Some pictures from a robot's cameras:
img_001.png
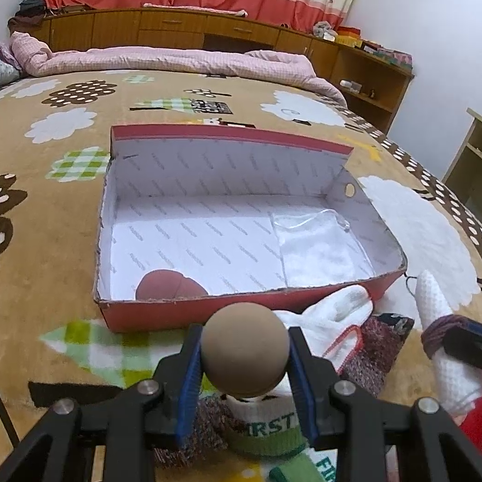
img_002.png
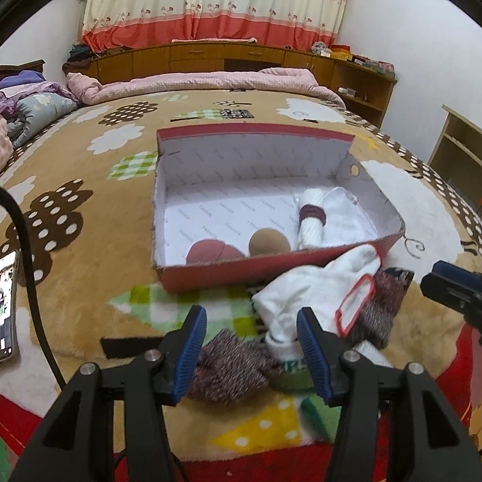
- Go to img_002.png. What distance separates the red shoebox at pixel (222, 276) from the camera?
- The depth of the red shoebox at pixel (222, 276) is 20 centimetres.
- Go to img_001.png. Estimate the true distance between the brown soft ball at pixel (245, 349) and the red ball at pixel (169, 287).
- Between the brown soft ball at pixel (245, 349) and the red ball at pixel (169, 287), the distance is 12 centimetres.
